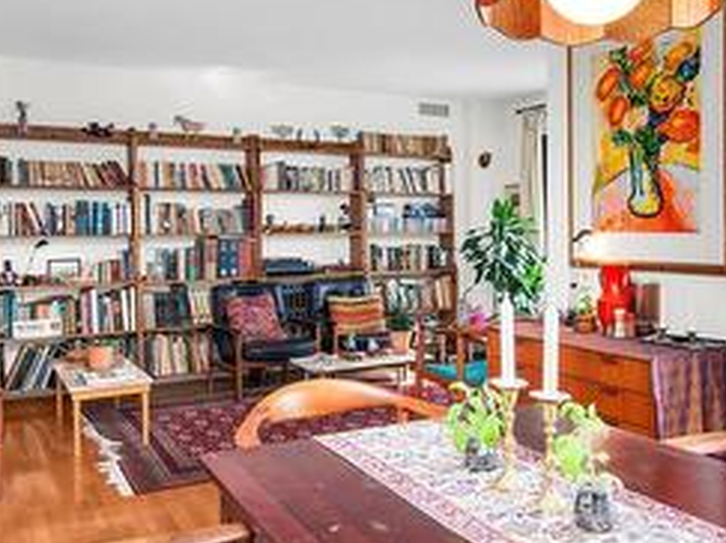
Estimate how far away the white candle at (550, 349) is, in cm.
145.8
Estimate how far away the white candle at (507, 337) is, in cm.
151.0
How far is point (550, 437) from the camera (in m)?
1.403
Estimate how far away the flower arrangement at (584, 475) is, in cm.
135.1
